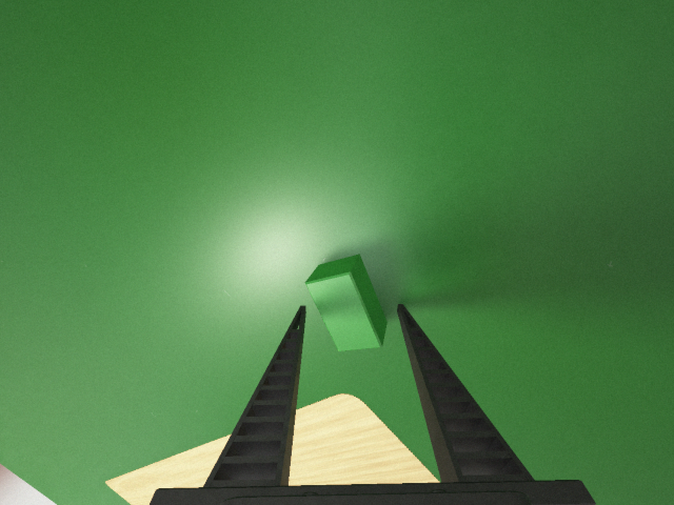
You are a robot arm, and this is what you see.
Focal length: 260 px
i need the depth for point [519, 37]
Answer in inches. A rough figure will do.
The depth is 4in.
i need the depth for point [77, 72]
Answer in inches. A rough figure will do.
The depth is 6in.
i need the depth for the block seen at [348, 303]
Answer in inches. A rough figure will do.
The depth is 5in.
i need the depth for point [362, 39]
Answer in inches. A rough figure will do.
The depth is 4in.
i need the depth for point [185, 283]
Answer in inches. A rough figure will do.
The depth is 8in.
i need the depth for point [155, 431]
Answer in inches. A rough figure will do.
The depth is 14in.
